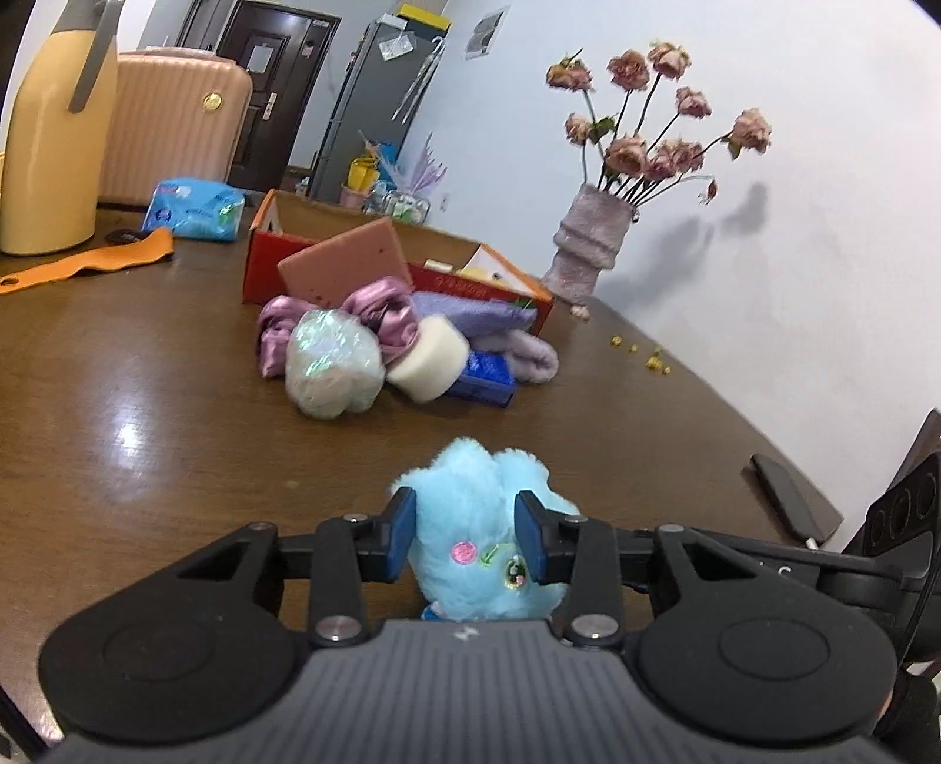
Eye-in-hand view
Query: Tell me how far into the scene the blue tissue pack sits, measured from the camera. Use cm. Reply in plain English.
Result: 43.0 cm from the camera.
Query: Is the open red cardboard box or the cream sponge roll the nearer one? Reply in plain English.
Result: The cream sponge roll is nearer the lens.
Query: To pick up the cream sponge roll, how wide is it across? Use cm. Reply in plain English.
Result: Close to 3.9 cm.
Query: Taking depth into account, what's the distance between the blue tissue pack near column 194, row 209 and the iridescent bath puff near column 333, row 371? Use cm. Reply in plain English.
Result: That's roughly 37.4 cm.
Query: Depth comparison between the pink sponge block and the dark phone: which is farther? Reply in plain English.
Result: It's the dark phone.
Query: From the camera, how far is the fluffy light-blue plush toy? Use cm. Reply in plain English.
Result: 13.9 cm or so.
